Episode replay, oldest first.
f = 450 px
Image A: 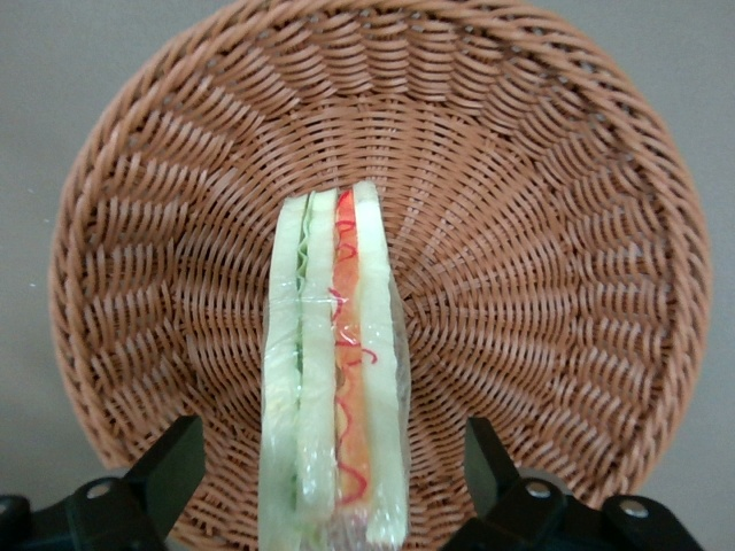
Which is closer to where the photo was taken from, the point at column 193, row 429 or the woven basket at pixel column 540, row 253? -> The point at column 193, row 429
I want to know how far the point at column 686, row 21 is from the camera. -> 0.226 metres
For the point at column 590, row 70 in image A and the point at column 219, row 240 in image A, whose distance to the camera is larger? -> The point at column 219, row 240 in image A
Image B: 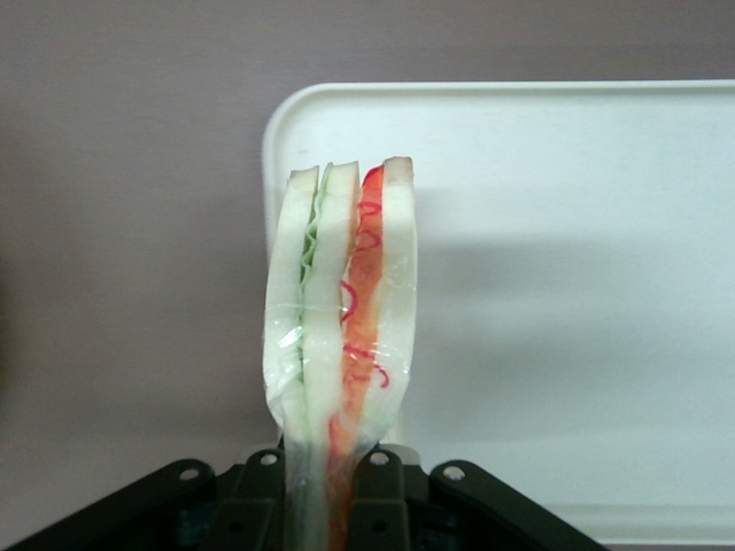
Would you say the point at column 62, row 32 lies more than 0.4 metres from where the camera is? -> Nope
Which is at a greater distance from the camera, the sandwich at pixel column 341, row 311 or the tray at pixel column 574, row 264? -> The tray
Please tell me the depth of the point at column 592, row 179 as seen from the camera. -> 0.235 metres
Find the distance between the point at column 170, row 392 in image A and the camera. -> 0.241 metres
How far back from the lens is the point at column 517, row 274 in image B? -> 0.247 metres
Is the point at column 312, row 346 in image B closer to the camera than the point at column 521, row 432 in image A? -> Yep
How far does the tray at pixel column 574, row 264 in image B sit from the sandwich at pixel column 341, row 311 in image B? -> 0.170 metres
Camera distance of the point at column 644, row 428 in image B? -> 0.267 metres
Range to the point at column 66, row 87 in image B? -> 0.232 metres
